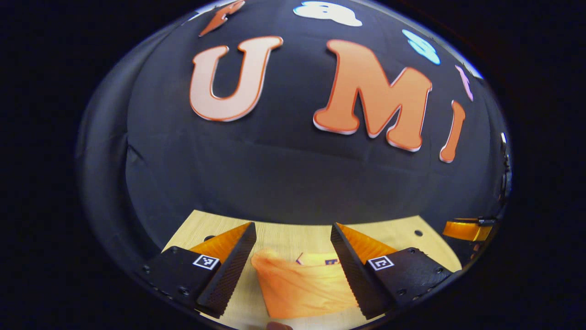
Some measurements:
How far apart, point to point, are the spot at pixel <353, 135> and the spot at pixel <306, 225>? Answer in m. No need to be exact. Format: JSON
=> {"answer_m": 0.39}
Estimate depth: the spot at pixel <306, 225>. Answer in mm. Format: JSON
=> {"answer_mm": 515}
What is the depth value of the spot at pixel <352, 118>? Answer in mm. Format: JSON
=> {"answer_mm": 340}
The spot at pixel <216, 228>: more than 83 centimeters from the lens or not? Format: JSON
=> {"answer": false}
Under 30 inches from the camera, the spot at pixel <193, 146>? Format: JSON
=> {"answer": true}
